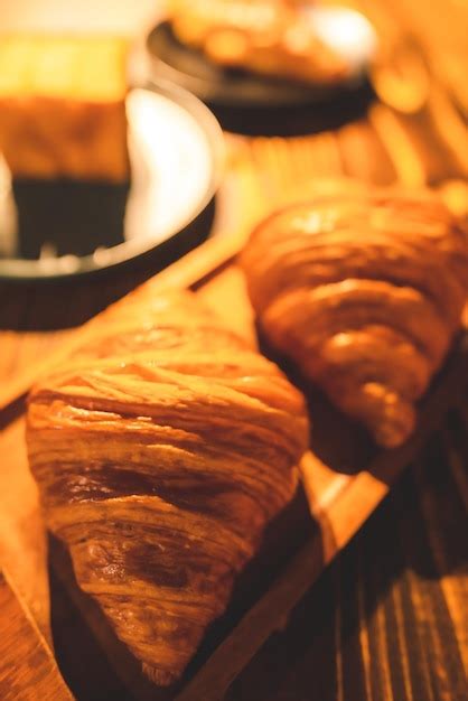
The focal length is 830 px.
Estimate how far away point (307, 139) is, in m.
0.557
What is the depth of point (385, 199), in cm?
40.2
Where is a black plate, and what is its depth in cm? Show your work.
Location: (259, 91)
Endpoints: (153, 71), (364, 104)
Size in the image = √((364 − 153)² + (104 − 71)²) = 214 px
Physical size ≈ 14.5 cm
Depth = focal length × physical size / size in the image = 830 × 14.5 / 214 = 56.2 cm
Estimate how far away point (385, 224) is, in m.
0.389
